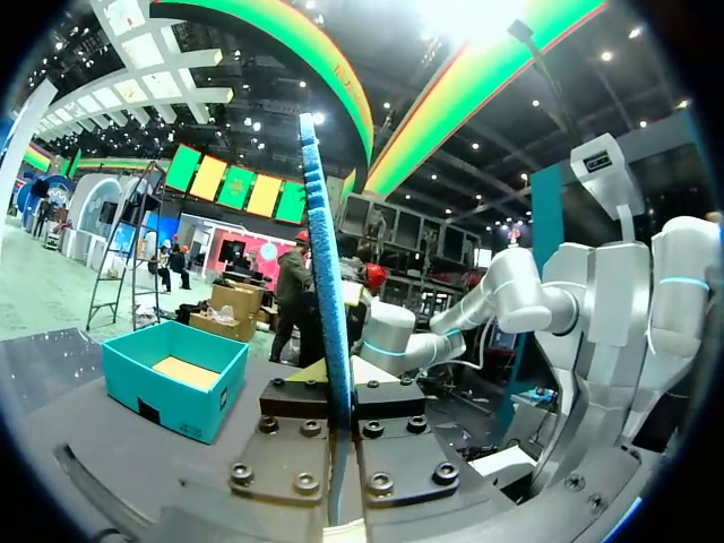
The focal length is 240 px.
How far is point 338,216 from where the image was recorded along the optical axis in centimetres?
249.6

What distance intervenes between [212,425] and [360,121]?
5.411 metres

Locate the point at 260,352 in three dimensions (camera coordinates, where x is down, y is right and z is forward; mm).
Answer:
(1098, -1255, 2919)

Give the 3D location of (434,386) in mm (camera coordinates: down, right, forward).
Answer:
(1485, 1038, 2698)

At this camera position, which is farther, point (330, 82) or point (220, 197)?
point (220, 197)

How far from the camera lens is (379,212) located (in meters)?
2.472

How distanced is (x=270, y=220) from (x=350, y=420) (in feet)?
23.086

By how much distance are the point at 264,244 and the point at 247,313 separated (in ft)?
11.800

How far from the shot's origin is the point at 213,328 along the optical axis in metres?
2.365

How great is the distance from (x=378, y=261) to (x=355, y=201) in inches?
28.25

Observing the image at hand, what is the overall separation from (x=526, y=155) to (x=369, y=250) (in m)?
4.774

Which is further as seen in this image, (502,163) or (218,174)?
(218,174)

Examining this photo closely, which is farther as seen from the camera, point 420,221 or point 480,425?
point 420,221

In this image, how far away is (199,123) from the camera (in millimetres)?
4620

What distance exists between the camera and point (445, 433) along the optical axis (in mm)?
1665

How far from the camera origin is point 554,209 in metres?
1.699

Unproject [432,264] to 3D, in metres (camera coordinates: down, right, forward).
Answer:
(-0.079, 0.948, 2.788)

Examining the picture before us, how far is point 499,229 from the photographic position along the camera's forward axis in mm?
6870

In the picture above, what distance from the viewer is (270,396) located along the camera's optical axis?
7.3 cm

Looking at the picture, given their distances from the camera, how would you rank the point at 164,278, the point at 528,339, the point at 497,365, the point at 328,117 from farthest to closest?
the point at 328,117
the point at 164,278
the point at 497,365
the point at 528,339

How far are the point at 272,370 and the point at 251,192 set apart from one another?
669.1 centimetres

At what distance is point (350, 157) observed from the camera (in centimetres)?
588.7

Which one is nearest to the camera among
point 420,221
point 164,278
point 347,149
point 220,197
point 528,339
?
point 528,339
